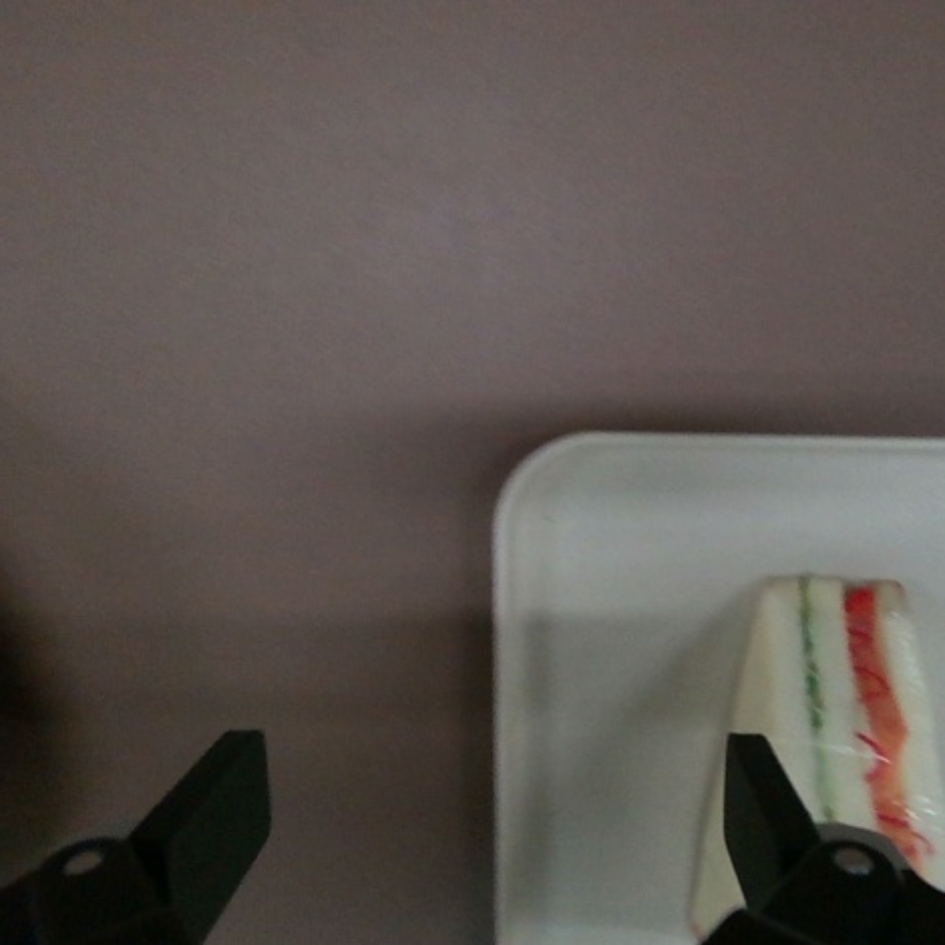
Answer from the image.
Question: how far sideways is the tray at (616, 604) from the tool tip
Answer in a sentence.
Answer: To be in line with the tray at (616, 604), the fingertips should slide 3.3 cm to the right.

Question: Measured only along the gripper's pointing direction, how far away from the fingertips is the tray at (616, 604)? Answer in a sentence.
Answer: Measured along the approach axis, the fingertips are short of the tray at (616, 604) by 11.5 cm.

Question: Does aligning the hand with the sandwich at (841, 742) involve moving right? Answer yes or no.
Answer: yes

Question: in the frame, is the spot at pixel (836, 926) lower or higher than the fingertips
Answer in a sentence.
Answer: The spot at pixel (836, 926) is lower in the frame.

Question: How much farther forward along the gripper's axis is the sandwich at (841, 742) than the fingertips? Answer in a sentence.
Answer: The remaining forward travel before the fingers are even with the sandwich at (841, 742) is 7.6 cm.

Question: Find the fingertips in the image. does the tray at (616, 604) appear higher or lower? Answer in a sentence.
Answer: In the image, the tray at (616, 604) appears higher than the fingertips.

